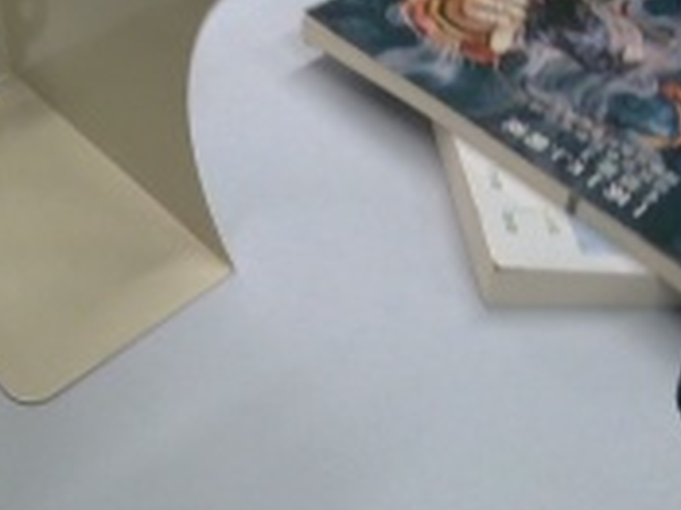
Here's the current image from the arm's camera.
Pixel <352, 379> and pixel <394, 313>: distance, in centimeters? Roughly 3.1 cm.
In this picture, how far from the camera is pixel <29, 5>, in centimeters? Depth: 29.1 cm.
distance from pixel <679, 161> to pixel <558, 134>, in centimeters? About 4.2 cm.
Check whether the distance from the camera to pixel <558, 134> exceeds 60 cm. nope
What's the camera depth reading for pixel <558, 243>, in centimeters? Roughly 29.5 cm from the viewpoint.
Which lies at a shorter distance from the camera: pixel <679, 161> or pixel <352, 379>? Pixel <352, 379>, it seems.
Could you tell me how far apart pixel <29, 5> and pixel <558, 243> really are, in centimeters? It's about 20.2 cm.
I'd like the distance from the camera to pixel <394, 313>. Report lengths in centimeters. The depth is 28.6 cm.
